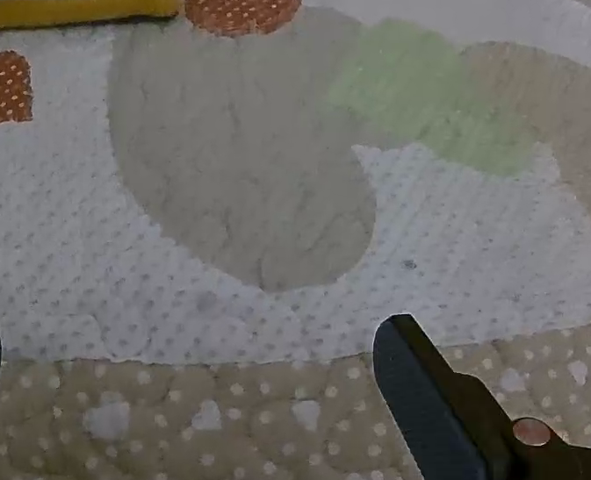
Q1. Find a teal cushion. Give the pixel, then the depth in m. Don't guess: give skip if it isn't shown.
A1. skip

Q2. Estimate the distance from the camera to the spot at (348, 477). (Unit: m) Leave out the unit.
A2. 0.141

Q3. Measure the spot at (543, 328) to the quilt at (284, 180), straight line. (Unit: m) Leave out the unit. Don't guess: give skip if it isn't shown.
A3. 0.104

